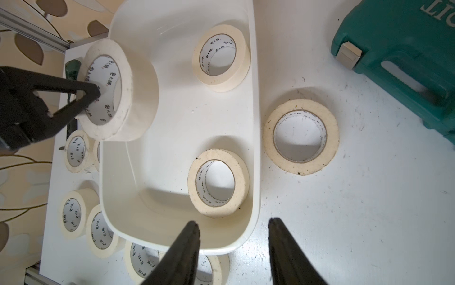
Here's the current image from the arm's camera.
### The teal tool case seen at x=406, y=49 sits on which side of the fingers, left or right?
right

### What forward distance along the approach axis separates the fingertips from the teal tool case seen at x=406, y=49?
18.0 centimetres

